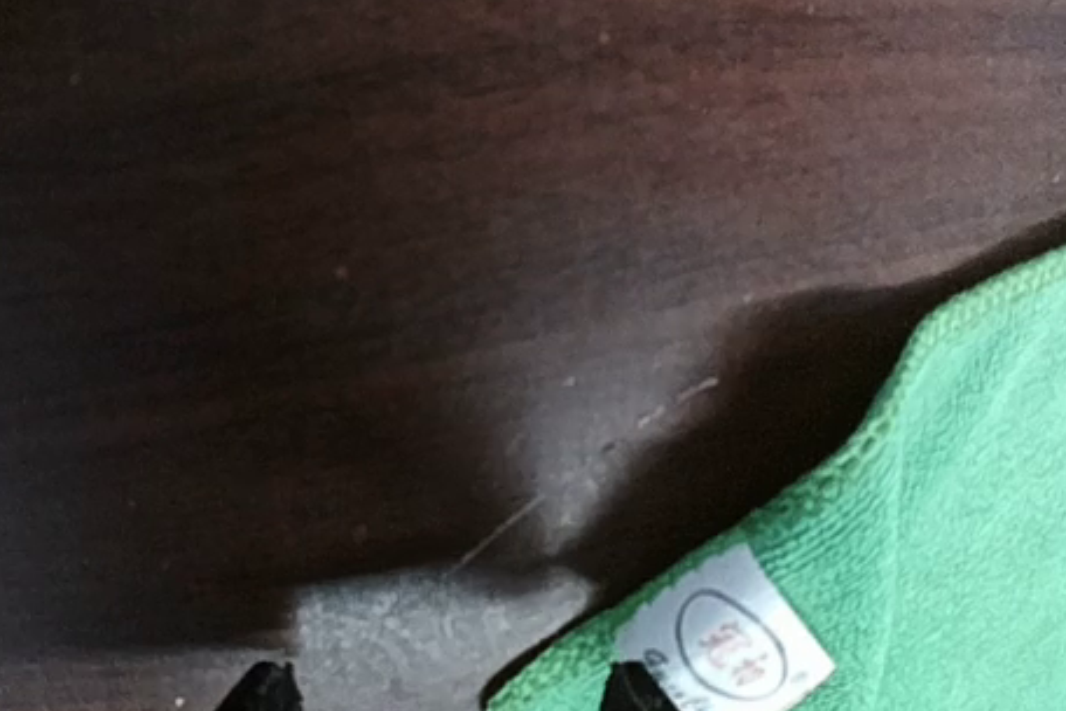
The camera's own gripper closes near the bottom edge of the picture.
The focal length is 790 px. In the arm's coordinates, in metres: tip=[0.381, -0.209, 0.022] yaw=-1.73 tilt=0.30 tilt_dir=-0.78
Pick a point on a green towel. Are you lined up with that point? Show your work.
Green towel: at (971, 560)
Going straight down, the gripper lands at: (430, 645)
Offset right in the image ≈ 0.105 m
Offset up in the image ≈ -0.003 m
Image right, in the arm's axes = (cos(yaw), sin(yaw)) = (cos(-1.73), sin(-1.73)) = (-0.159, -0.987)
Image up, in the arm's axes = (-sin(yaw), cos(yaw)) = (0.987, -0.159)
Move = offset right × image right + offset up × image up = 0.105 × (-0.159, -0.987) + (-0.003) × (0.987, -0.159) = (-0.020, -0.103) m
New position = tip + move = (0.381, -0.209) + (-0.020, -0.103) = (0.361, -0.312) m
Length of the move = √((-0.020)² + (-0.103)²) = 0.105 m
Lined up (within 0.02 m)? 0.105 ≥ 0.02, so no
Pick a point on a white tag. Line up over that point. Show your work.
White tag: at (723, 642)
Going straight down, the gripper lands at: (430, 645)
Offset right in the image ≈ 0.038 m
Offset up in the image ≈ 0.005 m
Image right, in the arm's axes = (cos(yaw), sin(yaw)) = (cos(-1.73), sin(-1.73)) = (-0.159, -0.987)
Image up, in the arm's axes = (-sin(yaw), cos(yaw)) = (0.987, -0.159)
Move = offset right × image right + offset up × image up = 0.038 × (-0.159, -0.987) + 0.005 × (0.987, -0.159) = (-0.001, -0.038) m
New position = tip + move = (0.381, -0.209) + (-0.001, -0.038) = (0.380, -0.247) m
Length of the move = √((-0.001)² + (-0.038)²) = 0.038 m
Lined up to begin with (within 0.02 m)? 0.038 ≥ 0.02, so no
